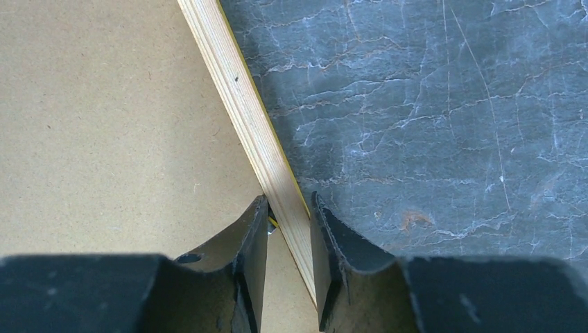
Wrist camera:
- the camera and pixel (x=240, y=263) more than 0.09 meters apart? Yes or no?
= No
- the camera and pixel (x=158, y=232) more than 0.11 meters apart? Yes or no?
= Yes
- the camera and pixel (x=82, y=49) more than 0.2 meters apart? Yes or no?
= No
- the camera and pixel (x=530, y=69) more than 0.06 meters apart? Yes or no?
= Yes
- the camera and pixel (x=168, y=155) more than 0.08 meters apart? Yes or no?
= Yes
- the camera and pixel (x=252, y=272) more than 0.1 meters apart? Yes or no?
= No
